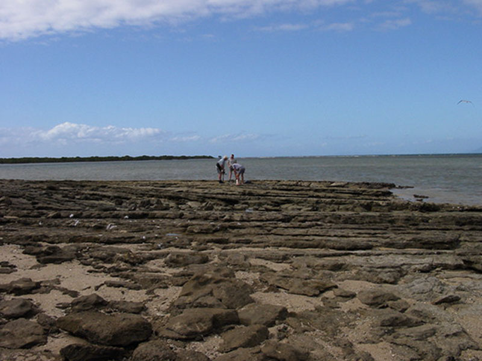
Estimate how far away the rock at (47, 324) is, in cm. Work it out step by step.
Edge pixels: (40, 313), (56, 332)
Actual size: about 29.9 cm
Size in the image = sqrt((56 - 40)^2 + (332 - 313)^2) = 25 px
Focal length: about 420 px
Depth = focal length * actual size / size in the image = 420 * 29.9 / 25 = 502.3 cm
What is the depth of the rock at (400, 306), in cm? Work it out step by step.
Edge pixels: (388, 301), (408, 308)
Actual size: about 28.9 cm
Size in the image = sqrt((408 - 388)^2 + (308 - 301)^2) = 21 px
Depth = focal length * actual size / size in the image = 420 * 28.9 / 21 = 578.0 cm
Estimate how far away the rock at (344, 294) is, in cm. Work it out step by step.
Edge pixels: (333, 291), (356, 295)
Actual size: about 34.3 cm
Size in the image = sqrt((356 - 333)^2 + (295 - 291)^2) = 23 px
Depth = focal length * actual size / size in the image = 420 * 34.3 / 23 = 626.3 cm
